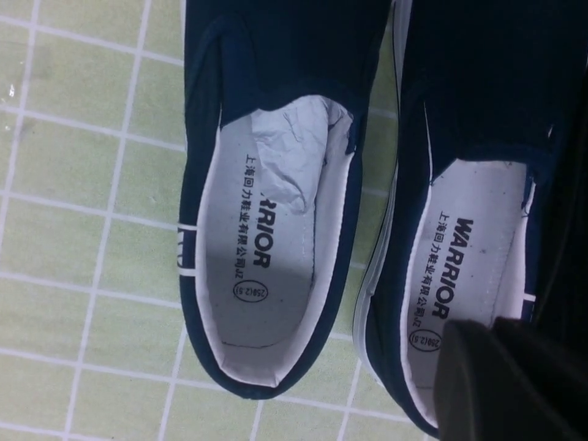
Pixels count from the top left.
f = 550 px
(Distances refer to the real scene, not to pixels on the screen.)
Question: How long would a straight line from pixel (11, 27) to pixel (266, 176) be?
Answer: Close to 13.9 centimetres.

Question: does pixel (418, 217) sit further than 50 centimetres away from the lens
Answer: No

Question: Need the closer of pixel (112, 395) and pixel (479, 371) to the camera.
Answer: Pixel (479, 371) is nearer the lens.

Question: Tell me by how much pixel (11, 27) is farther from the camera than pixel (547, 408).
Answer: The gap is 16.7 centimetres.

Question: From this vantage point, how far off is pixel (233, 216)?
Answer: Depth: 25.8 centimetres.

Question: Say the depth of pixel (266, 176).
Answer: That's 25.6 centimetres.

